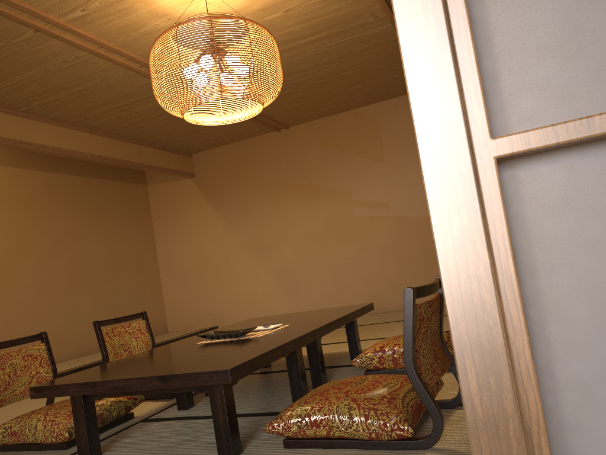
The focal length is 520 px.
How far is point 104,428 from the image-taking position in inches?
107

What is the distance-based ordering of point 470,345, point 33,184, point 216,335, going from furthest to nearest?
point 33,184
point 216,335
point 470,345

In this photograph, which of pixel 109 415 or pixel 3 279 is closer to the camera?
pixel 109 415

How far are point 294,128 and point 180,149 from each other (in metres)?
1.56

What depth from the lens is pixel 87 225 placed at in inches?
253

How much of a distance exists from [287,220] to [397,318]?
205 cm

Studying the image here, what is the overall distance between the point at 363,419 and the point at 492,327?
1.70 meters

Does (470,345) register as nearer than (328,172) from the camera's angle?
Yes

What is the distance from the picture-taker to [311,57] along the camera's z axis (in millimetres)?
4651

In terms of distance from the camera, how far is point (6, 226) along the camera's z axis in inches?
213

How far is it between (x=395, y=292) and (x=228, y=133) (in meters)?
2.85

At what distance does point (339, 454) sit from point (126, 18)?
10.0 ft

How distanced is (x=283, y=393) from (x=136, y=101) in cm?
336

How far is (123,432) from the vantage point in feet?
8.69

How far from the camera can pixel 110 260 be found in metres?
6.70

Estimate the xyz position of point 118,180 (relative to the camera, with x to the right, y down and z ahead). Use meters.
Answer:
(-2.50, -0.78, 7.08)

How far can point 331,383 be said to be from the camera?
2.30 meters

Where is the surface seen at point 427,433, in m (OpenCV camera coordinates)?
(0.45, 0.71, 1.92)

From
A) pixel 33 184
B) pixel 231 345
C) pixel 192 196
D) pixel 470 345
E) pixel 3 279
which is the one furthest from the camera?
pixel 192 196

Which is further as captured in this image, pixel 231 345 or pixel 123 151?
pixel 123 151

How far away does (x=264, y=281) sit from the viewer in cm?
692

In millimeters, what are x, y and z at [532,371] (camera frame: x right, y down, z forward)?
(108, 62, 246)

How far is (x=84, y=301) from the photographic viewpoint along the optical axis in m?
6.20
